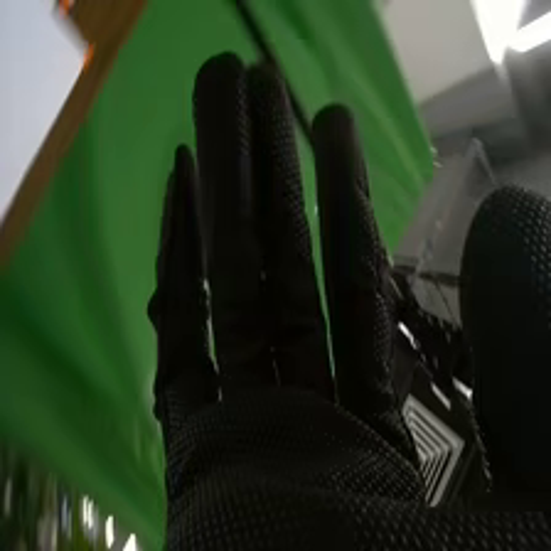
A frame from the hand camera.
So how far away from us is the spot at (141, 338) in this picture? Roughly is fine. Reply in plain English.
1183 millimetres.

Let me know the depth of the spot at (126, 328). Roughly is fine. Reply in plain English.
That's 1163 millimetres.

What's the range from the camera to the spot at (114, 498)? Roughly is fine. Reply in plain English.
I'd say 1163 millimetres.

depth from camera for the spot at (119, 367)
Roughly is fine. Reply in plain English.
About 1160 millimetres from the camera.

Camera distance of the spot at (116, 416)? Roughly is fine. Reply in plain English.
1161 millimetres from the camera.

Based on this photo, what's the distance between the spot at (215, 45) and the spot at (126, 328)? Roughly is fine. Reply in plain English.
About 782 millimetres apart.

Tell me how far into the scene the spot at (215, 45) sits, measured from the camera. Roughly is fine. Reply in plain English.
1211 millimetres, roughly.

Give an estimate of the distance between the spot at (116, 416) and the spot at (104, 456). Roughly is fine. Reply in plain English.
101 millimetres

